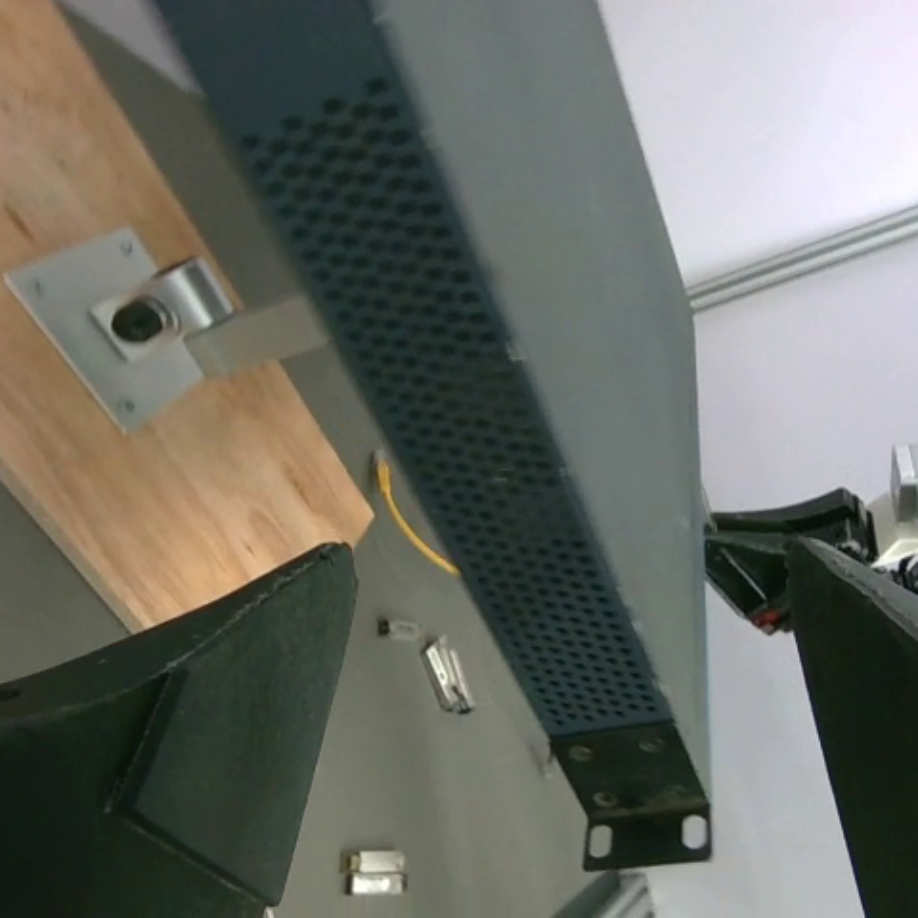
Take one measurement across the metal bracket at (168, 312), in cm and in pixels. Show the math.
Physical size ≈ 10.2 cm
Endpoints: (131, 229), (199, 381)
Size in pixels = √((199 - 131)² + (381 - 229)²) = 167 px
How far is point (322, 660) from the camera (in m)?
0.131
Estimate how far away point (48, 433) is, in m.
0.384
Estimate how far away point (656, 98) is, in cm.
87.8
